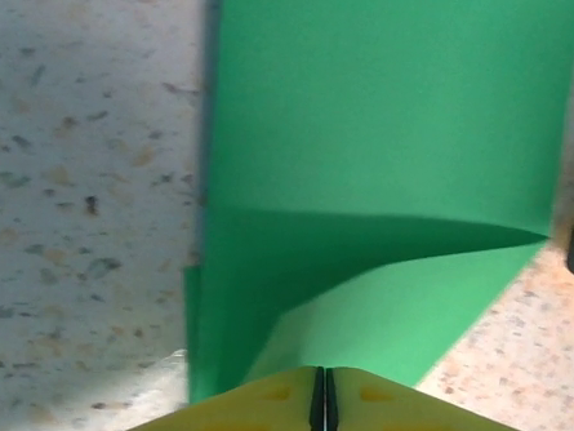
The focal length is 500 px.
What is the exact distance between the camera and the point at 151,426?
0.225ft

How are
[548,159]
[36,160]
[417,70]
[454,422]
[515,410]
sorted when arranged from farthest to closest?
[515,410] → [548,159] → [417,70] → [36,160] → [454,422]

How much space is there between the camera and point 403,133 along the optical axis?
0.11 m

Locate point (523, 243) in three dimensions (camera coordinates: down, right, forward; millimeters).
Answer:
(8, 67, 139)

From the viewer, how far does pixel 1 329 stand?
0.09m

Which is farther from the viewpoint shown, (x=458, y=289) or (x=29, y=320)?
(x=458, y=289)

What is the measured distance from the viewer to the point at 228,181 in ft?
0.33

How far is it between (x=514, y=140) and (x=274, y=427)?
0.322 feet

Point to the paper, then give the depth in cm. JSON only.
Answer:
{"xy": [396, 90], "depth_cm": 10.9}

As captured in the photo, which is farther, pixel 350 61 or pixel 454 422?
pixel 350 61

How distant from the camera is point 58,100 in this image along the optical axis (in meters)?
0.09

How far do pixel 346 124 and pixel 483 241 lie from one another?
0.05m

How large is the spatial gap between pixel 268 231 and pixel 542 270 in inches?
3.67

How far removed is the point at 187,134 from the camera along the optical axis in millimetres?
97

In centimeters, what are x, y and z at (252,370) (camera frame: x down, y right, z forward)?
(3.4, -0.7, 11.1)

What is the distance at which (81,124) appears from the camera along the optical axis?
0.09m

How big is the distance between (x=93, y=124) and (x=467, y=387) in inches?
4.87

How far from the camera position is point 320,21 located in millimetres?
99
